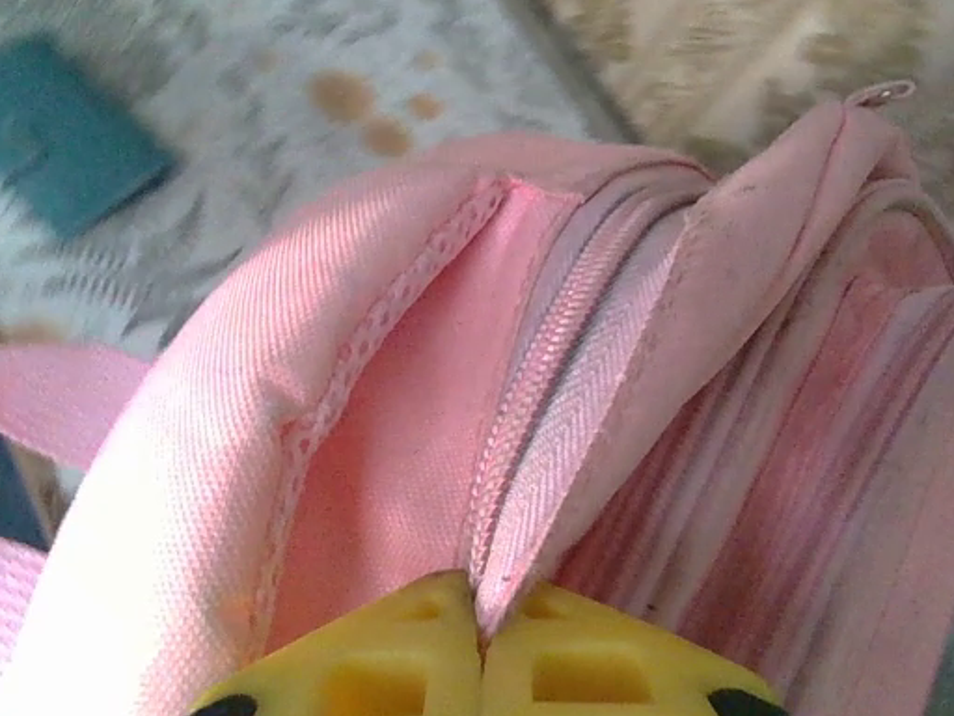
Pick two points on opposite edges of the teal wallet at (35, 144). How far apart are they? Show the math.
Actual span ~ 7.0 cm
Opposite edges: (2, 180), (92, 85)
Apparent span = sqrt((92 - 2)**2 + (180 - 85)**2) = 131 px
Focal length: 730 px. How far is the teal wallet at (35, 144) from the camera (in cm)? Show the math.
Distance from the camera = focal length * actual span / apparent span = 730 * 7.0 / 131 = 39.0 cm
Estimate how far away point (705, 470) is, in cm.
11.9
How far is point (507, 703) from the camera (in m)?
0.062
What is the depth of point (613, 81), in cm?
54.0
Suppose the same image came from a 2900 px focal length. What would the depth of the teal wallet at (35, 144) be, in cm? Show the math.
Distance from the camera = focal length * actual span / apparent span = 2900 * 7.0 / 131 = 155.0 cm
